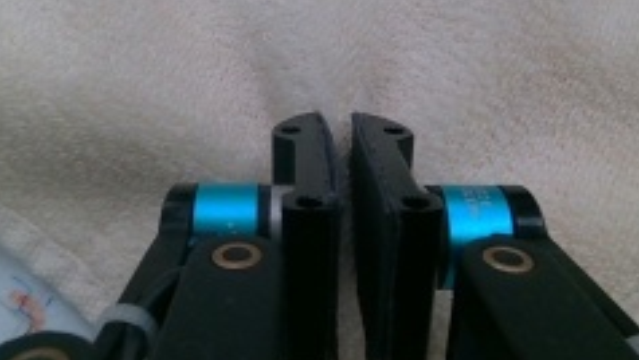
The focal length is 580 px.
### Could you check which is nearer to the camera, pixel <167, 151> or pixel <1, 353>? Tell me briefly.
The closer one is pixel <1, 353>.

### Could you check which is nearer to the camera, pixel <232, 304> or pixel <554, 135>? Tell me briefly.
The closer one is pixel <232, 304>.

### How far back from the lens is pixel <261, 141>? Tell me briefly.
About 10.3 centimetres from the camera.

